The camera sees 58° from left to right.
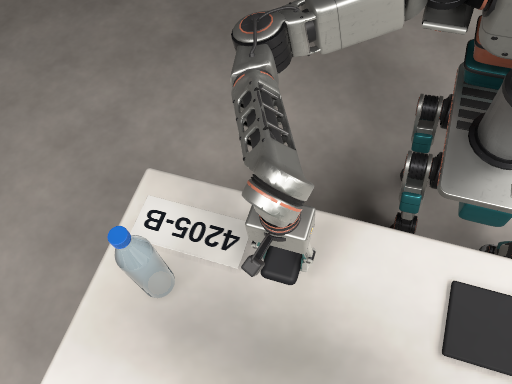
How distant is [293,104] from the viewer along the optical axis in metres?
2.102

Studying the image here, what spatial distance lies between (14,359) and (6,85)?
1.341 metres

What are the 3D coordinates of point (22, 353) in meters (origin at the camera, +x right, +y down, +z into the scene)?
(-0.839, 0.580, 1.676)

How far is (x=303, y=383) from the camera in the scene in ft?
2.850

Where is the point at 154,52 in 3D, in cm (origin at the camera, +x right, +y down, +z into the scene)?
(-50.6, -69.5, 232.4)

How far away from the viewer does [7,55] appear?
2398 mm

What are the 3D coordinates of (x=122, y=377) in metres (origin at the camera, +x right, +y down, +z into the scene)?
(-0.258, 0.358, 0.900)

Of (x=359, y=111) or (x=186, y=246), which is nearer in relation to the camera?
(x=186, y=246)

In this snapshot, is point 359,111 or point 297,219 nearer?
point 297,219

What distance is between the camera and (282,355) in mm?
895

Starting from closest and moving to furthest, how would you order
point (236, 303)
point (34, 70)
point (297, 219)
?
point (297, 219)
point (236, 303)
point (34, 70)

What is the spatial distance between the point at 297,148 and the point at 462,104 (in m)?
0.768

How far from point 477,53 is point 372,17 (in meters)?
0.606

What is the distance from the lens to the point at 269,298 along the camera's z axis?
949 mm

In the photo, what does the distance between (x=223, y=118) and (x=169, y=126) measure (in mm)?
246

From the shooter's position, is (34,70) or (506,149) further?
(34,70)

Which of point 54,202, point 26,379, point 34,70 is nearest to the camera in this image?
point 26,379

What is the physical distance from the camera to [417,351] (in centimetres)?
87.9

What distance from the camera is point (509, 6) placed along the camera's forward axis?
79.1 cm

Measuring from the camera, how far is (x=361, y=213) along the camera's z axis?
1.825 meters

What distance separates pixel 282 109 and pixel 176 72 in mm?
1633

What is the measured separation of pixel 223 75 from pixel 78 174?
2.634 ft

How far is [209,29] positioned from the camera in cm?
236.9
